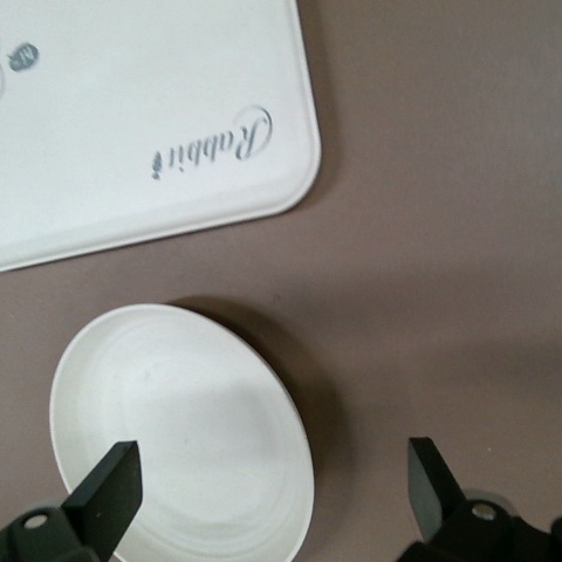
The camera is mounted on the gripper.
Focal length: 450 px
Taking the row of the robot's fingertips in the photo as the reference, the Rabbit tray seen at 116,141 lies above it.
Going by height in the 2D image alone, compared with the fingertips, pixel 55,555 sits lower.
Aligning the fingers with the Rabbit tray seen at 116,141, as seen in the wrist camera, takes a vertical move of 14 cm up.
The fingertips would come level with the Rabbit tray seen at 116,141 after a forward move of 15 cm.
